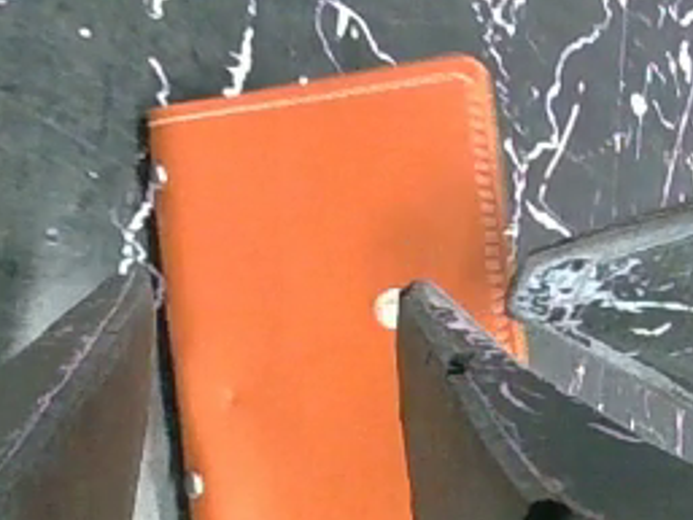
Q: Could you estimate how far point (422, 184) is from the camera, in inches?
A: Close to 9.3 in.
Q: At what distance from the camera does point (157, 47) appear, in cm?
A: 25.7 cm.
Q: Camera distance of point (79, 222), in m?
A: About 0.244 m from the camera.
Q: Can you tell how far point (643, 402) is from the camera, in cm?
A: Somewhere near 34.9 cm.
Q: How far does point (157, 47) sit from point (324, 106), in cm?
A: Straight line: 4.8 cm.
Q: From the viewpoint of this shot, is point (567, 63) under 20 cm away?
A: No.
